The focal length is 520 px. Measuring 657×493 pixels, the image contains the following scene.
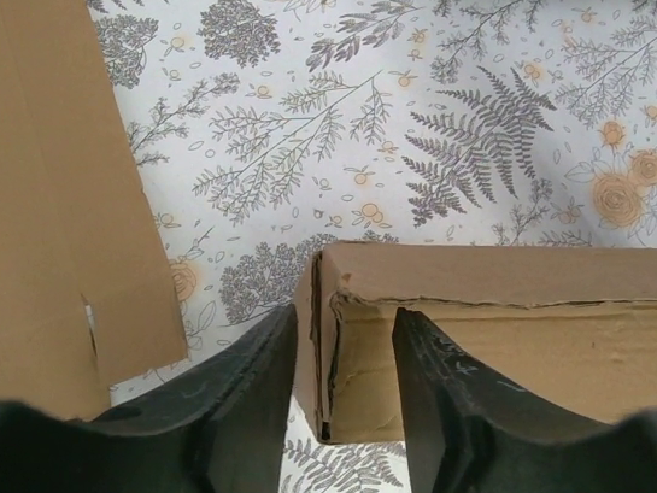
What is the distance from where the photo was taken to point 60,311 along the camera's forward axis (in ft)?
1.08

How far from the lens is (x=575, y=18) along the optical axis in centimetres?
42.8

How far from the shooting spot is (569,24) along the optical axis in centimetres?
42.6

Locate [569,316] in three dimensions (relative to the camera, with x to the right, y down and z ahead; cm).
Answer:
(7.3, 2.1, 15.2)

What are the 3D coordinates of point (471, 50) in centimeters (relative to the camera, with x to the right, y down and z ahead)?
(11.5, -15.6, 41.0)

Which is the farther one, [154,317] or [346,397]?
[154,317]

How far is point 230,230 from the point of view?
35.6cm

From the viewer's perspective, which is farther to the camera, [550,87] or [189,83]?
[550,87]

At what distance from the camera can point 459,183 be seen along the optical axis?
0.38 metres

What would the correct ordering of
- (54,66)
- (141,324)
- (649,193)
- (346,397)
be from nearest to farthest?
(346,397), (141,324), (54,66), (649,193)

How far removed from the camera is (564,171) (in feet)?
1.29

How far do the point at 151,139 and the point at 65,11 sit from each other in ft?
0.37

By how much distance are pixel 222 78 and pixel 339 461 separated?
0.910 ft

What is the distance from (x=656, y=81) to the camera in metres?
0.42

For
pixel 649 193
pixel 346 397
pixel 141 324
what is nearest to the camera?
pixel 346 397

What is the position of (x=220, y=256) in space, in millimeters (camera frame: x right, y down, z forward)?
(-72, 7, 351)

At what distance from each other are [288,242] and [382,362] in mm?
222

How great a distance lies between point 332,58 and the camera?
39.5cm

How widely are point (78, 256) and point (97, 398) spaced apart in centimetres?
9.1

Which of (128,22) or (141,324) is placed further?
(128,22)

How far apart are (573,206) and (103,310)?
0.34 metres

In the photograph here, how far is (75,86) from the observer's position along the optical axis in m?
0.36

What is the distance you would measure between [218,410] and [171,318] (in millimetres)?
260
